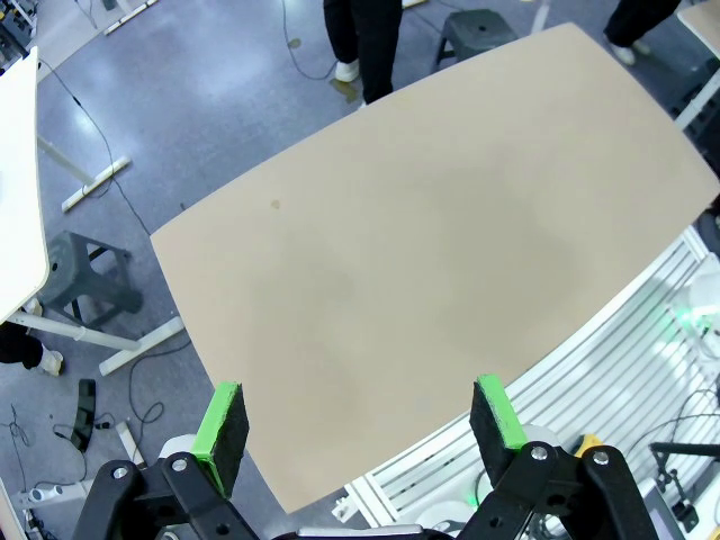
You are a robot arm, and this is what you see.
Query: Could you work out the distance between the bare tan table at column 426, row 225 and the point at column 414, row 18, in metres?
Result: About 1.933 meters
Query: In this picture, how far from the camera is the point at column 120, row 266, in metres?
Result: About 1.681 meters
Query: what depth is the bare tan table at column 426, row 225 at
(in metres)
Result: About 0.722 meters
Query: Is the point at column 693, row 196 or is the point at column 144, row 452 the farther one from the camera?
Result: The point at column 144, row 452
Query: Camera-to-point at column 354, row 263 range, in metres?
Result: About 0.713 meters
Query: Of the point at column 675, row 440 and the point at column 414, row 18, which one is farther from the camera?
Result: The point at column 414, row 18
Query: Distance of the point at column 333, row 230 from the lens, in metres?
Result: About 0.734 meters
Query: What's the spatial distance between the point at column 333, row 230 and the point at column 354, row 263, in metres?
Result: About 0.076 meters
